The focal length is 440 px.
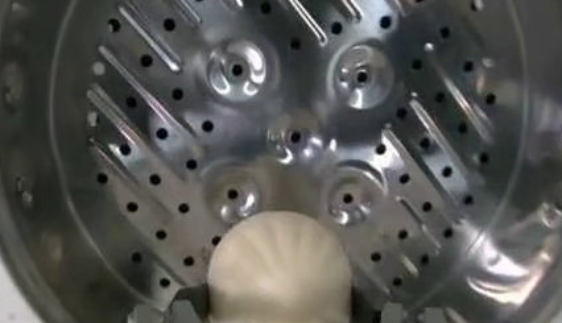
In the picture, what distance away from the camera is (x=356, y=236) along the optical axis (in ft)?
0.91

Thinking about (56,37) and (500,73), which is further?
(500,73)

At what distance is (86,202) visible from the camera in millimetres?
256

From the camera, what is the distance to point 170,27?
0.798 ft

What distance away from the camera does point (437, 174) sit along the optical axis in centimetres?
27.4

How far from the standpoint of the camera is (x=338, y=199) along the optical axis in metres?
0.27

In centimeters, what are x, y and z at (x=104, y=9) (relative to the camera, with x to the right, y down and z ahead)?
(-9.5, -8.1, 23.6)

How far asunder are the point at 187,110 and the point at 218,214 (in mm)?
66

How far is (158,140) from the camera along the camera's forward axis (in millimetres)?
257

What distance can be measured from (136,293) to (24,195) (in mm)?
99

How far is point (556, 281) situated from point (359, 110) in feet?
0.45

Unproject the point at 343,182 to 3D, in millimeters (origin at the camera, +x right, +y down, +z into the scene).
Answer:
(38, 13, 270)

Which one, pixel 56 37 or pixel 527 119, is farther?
pixel 527 119

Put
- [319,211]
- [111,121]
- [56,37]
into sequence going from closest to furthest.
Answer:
[56,37], [111,121], [319,211]

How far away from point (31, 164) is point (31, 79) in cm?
4.2

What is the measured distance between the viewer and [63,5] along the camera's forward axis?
0.730 feet

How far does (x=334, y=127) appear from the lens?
26.3 cm

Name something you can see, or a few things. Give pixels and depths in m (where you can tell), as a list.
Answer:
- bun (281, 278)
- perforated tray (294, 120): 0.261 m
